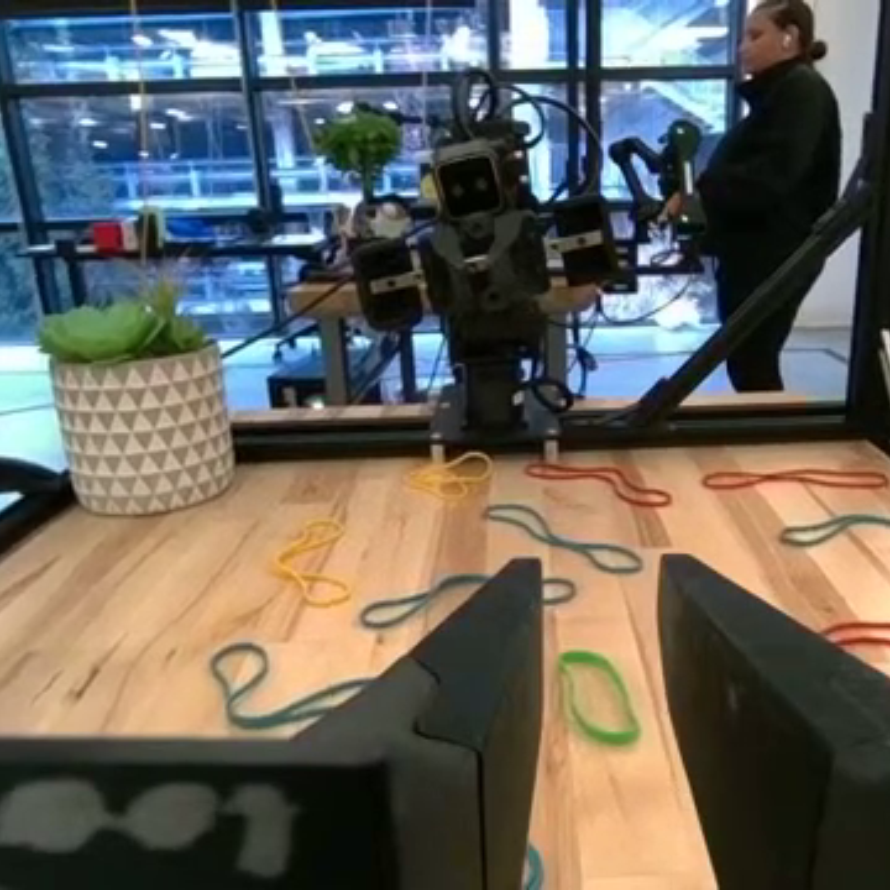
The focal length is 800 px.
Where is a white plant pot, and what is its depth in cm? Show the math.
Location: (142, 409)
Endpoints: (137, 363), (153, 512)
Span in pixels = √((153 − 137)² + (512 − 363)²) = 150 px
Physical span ≈ 12.2 cm
Depth = focal length × physical span ÷ span in pixels = 800 × 12.2 ÷ 150 = 65.1 cm
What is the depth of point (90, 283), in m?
3.636
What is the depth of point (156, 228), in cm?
355.9
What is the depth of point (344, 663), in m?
0.442
